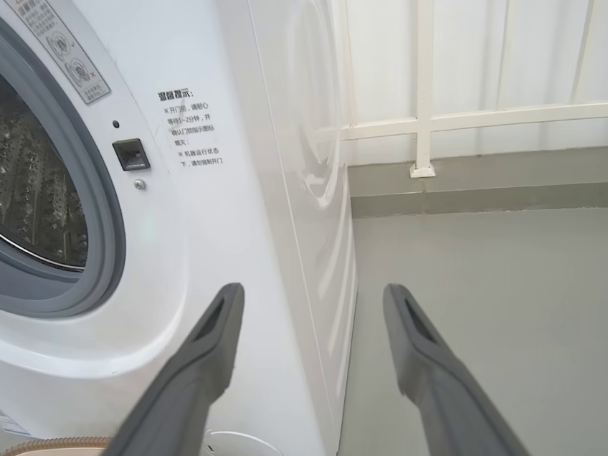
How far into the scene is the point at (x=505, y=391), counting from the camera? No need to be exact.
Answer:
around 0.51 metres
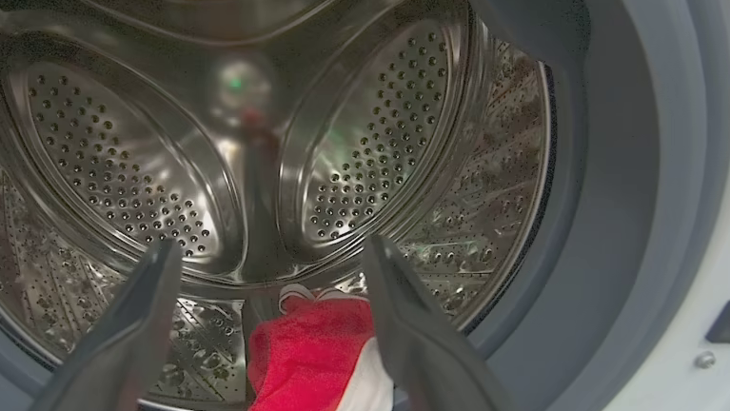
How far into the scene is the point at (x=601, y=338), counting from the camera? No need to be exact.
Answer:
around 0.19 metres
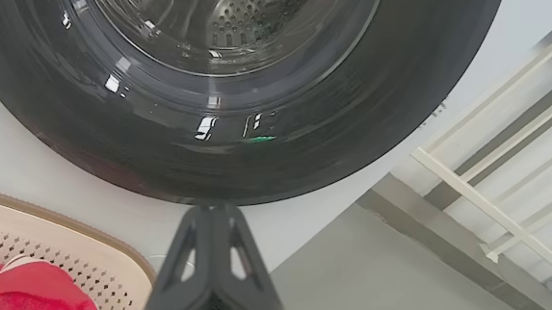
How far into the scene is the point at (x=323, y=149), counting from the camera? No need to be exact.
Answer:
around 0.48 metres
